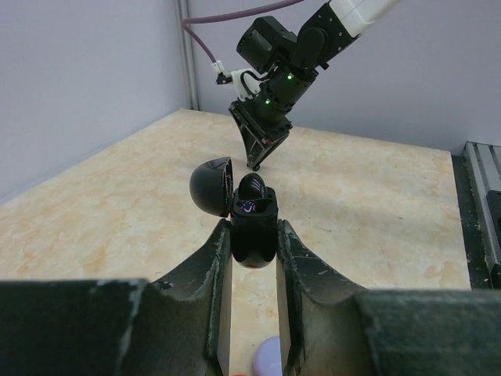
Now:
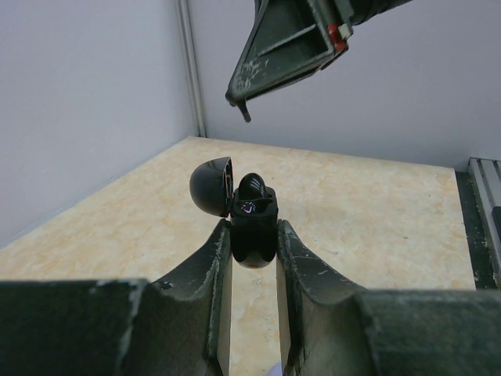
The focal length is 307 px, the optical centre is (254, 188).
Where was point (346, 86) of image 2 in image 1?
[346, 62]
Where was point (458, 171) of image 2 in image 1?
[454, 155]
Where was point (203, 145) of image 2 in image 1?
[196, 118]
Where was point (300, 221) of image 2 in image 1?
[294, 198]
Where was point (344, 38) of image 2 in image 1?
moved
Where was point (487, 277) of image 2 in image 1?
[479, 259]
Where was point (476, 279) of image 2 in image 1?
[468, 260]
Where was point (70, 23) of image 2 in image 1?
out of view
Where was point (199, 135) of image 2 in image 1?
[191, 107]
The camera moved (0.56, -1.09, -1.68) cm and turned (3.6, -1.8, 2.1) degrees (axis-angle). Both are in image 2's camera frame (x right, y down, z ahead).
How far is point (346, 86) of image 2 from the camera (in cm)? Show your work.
In image 1: (346, 62)
Lens distortion: small
Corrected for the turn = (346, 62) rotated by (-3.6, 1.8, -2.1) degrees = (350, 80)
Disparity in y = 80 - 86 = -6 px, too small to triangulate
Depth by eye ≈ 72.8 cm
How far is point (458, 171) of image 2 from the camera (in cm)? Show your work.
In image 1: (454, 155)
Lens distortion: small
Corrected for the turn = (454, 155) rotated by (-3.6, 1.8, -2.1) degrees = (466, 166)
Disparity in x = 466 - 458 = 8 px, too small to triangulate
Depth by eye ≈ 67.9 cm
